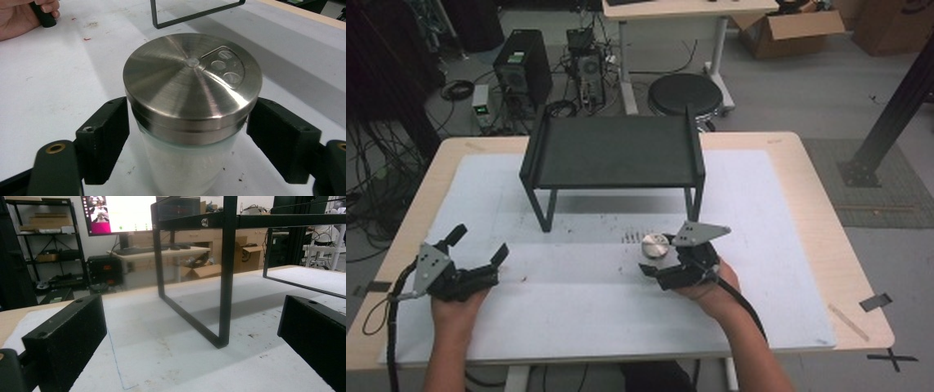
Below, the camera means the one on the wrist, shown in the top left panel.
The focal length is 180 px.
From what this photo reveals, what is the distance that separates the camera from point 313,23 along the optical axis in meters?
0.302

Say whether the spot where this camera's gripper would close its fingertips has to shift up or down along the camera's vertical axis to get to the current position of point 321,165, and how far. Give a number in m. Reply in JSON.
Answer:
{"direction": "down", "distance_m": 0.017}

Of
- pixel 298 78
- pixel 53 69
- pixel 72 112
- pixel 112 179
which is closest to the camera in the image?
pixel 112 179

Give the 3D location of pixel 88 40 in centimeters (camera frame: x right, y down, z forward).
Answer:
(-13.4, -9.1, 28.2)

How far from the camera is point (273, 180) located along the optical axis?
0.131 m

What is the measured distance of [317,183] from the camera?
2.42 inches

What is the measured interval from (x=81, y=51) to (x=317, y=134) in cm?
28.5

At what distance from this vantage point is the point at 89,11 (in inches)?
14.46

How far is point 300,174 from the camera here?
6.8cm

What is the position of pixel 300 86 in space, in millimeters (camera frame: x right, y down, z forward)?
(143, -13, 198)

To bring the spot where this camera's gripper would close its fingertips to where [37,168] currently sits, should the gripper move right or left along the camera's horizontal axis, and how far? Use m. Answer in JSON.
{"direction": "left", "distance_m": 0.049}

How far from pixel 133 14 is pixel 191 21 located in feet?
0.386

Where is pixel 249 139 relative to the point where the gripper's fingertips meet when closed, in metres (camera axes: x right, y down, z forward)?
(0.058, 0.030, 0.042)

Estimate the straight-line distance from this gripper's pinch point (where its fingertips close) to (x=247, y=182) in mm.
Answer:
75

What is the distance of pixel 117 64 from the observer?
9.25 inches

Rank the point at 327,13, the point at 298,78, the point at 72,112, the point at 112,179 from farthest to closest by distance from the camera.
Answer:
the point at 327,13
the point at 298,78
the point at 72,112
the point at 112,179

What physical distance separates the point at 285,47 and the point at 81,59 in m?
0.292

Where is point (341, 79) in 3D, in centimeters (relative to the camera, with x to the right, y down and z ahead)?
(19.5, -2.1, 20.3)

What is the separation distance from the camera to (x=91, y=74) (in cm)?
22.1

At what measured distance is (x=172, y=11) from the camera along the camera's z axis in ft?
1.160

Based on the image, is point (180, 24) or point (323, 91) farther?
point (180, 24)

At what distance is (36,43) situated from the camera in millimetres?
280

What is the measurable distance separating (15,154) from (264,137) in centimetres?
19.4

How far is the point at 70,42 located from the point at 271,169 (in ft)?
1.020

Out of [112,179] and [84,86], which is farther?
[84,86]

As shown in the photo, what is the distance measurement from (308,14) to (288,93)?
24.5 centimetres

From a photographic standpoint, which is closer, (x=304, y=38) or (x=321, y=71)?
(x=321, y=71)
